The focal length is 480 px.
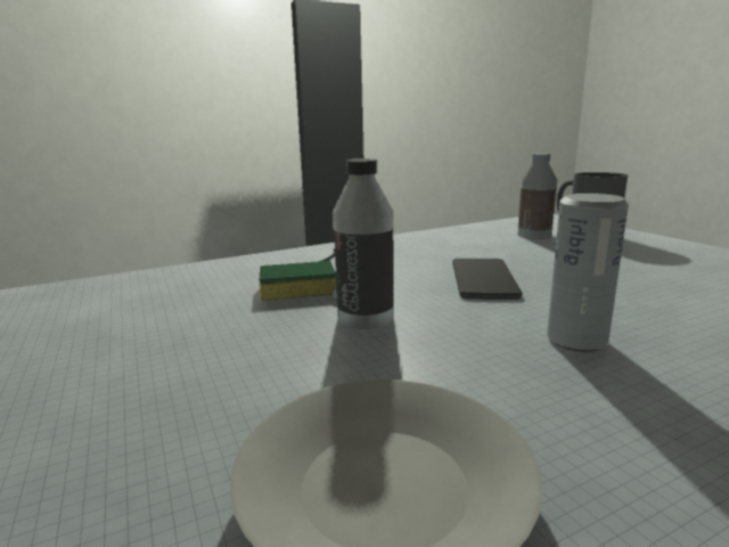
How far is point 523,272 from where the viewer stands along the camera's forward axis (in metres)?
0.65

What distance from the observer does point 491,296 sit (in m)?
0.55

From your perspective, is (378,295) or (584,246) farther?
(378,295)

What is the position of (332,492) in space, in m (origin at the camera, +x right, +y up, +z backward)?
(-0.018, -0.122, -0.266)

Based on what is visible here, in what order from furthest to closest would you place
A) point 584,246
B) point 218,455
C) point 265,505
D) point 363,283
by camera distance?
point 363,283
point 584,246
point 218,455
point 265,505

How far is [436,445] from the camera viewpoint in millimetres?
303

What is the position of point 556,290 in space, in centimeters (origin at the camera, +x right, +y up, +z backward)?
(17.1, -1.5, -42.6)

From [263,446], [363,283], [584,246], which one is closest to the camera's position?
[263,446]

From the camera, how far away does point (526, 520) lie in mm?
223

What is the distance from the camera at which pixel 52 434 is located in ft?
1.08

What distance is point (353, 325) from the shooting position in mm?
485

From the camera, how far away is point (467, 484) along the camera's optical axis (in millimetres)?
270

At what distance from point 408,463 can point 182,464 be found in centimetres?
14.0

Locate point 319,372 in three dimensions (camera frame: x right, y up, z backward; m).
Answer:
(-0.038, -0.083, -0.403)

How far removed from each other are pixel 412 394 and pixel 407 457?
0.164 ft

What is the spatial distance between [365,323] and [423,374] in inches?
4.09

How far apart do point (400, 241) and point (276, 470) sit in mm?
593

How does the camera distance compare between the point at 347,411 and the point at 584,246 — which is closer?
the point at 347,411

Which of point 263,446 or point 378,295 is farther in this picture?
point 378,295

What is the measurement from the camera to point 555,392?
36.5cm

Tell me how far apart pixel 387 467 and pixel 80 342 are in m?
0.35

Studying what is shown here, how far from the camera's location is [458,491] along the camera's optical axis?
0.27 meters

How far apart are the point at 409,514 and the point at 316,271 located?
0.36 metres
